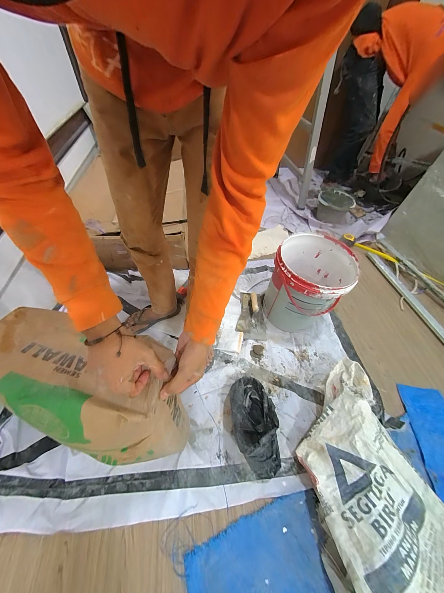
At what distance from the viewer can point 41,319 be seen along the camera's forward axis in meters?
0.43

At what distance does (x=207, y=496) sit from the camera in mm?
639

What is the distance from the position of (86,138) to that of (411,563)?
219.6 centimetres

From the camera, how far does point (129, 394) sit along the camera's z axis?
32.7 centimetres

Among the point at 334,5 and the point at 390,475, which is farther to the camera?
the point at 390,475

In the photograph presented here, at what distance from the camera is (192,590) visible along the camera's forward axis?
0.53m

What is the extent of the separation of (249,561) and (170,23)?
102.5cm

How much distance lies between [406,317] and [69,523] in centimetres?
159.1

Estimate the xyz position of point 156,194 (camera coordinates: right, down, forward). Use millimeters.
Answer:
(-175, -274, 564)

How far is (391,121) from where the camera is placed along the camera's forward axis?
3.966 feet

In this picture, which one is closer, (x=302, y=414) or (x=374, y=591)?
(x=374, y=591)

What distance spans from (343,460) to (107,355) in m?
0.71

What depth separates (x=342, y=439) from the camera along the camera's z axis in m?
0.63

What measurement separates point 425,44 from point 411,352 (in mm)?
1542

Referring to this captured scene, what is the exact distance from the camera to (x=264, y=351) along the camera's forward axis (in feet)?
3.08

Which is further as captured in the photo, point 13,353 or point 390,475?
point 390,475

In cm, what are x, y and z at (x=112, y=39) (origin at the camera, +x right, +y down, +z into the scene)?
(-18.1, -42.2, 34.5)

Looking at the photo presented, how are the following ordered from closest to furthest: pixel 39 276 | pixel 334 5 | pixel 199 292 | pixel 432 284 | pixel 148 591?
pixel 334 5 → pixel 199 292 → pixel 148 591 → pixel 39 276 → pixel 432 284

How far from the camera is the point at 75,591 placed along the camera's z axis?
20.40 inches

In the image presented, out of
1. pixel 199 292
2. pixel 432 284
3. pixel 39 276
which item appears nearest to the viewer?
pixel 199 292

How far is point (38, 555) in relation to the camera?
54.4cm

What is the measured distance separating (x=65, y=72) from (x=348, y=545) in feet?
7.33

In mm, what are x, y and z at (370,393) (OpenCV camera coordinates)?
(543, 354, 767)
